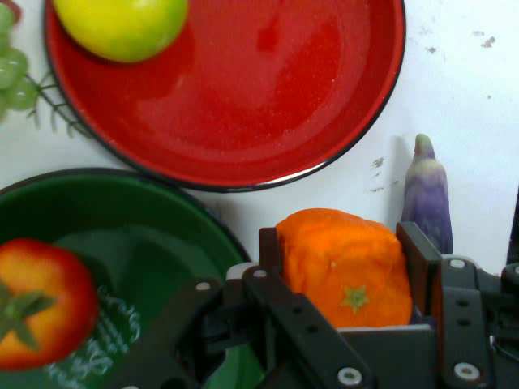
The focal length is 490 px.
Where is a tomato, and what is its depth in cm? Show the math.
Location: (49, 308)
Edge pixels: (49, 245), (49, 363)
Size in pixels = 363 - 245 = 118 px
True size ≈ 6.5 cm
Distance = focal length * true size / size in pixels = 490 * 6.5 / 118 = 27.0 cm
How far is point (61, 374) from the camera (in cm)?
31.2
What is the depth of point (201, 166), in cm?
32.9
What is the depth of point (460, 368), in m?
0.10
